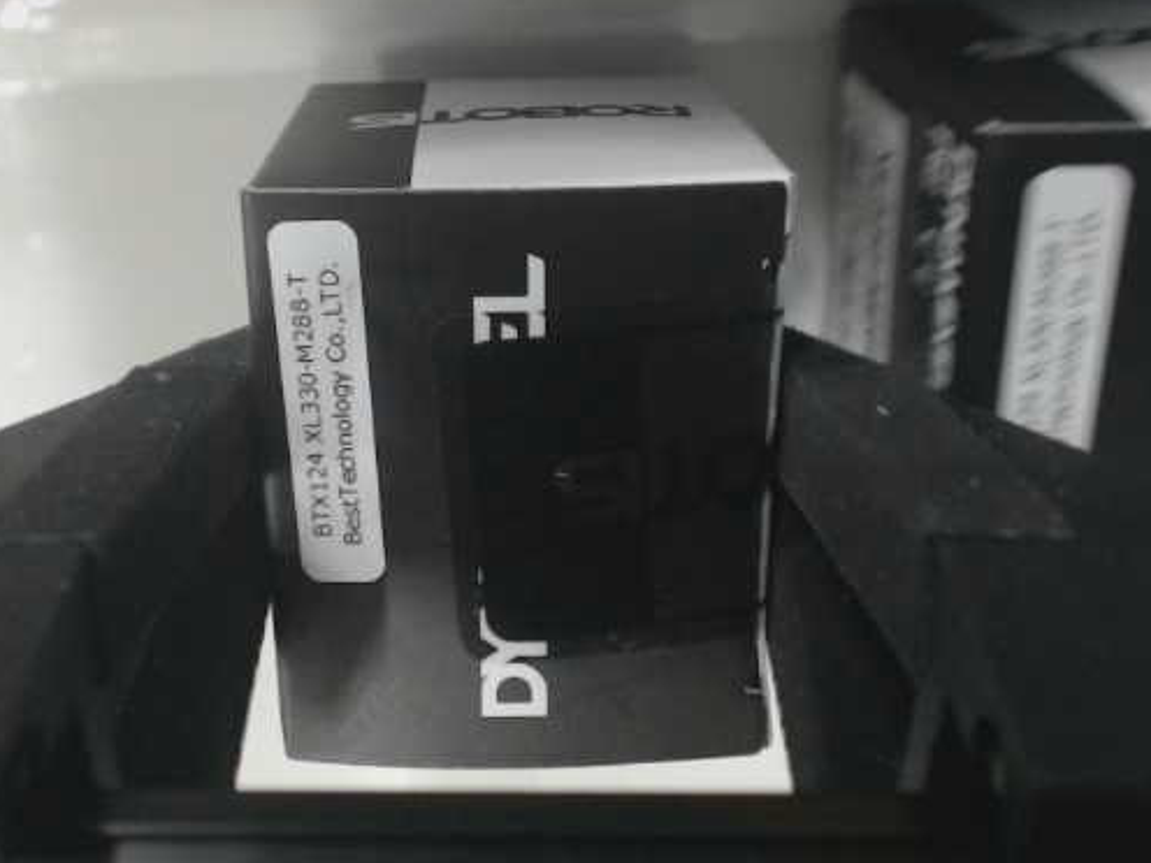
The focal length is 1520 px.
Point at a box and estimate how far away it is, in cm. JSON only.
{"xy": [511, 281], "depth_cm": 13.1}
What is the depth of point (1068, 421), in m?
0.13
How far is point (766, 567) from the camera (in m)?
0.14
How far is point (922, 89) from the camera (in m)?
0.14
